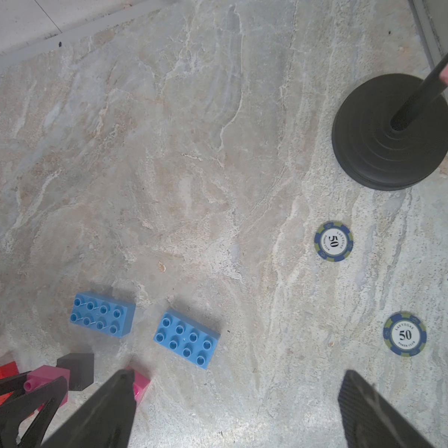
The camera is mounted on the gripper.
Sighting down the gripper, is the blue brick located at (184, 336) within 5cm of that line?
a: No
b: Yes
-> a
What's the left-right, up-down, front-back correction to get the jaws on the black stand located at (391, 140)?
a: 15.7cm to the right, then 5.6cm up, then 20.8cm forward
b: 15.7cm to the left, then 5.6cm down, then 20.8cm forward
c: 15.7cm to the left, then 5.6cm up, then 20.8cm forward
d: 15.7cm to the right, then 5.6cm down, then 20.8cm forward
-> a
How far does the hand need to go straight ahead to be even with the blue brick located at (184, 336)?
a: 13.0cm
b: 6.5cm
-> a
